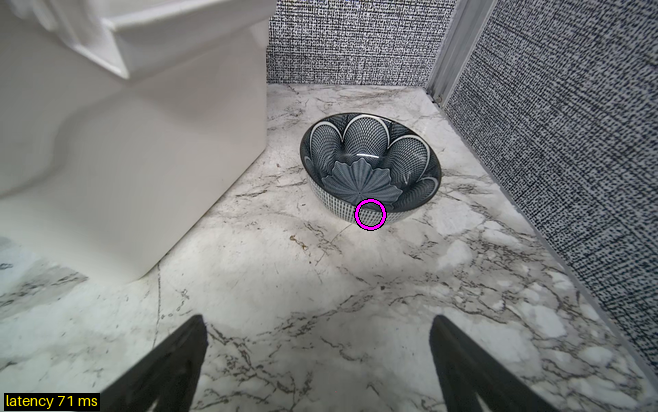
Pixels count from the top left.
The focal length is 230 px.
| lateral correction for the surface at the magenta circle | right |
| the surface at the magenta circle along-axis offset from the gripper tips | 70 mm |
